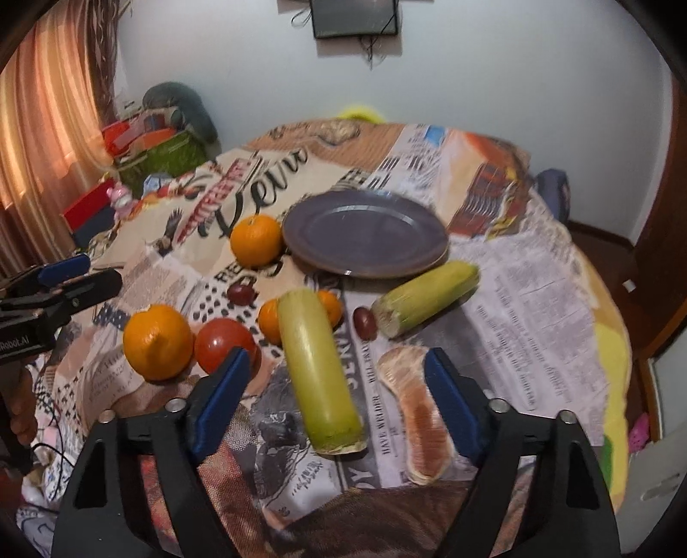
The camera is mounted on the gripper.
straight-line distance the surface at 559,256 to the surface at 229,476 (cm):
41.5
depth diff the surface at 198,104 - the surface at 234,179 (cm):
68.8
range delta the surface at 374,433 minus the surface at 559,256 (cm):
-9.8
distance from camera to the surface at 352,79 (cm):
102.4
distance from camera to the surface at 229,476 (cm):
12.1
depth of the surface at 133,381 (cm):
18.2
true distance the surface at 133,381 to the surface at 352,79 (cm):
141.3
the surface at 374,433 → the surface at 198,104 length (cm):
172.1
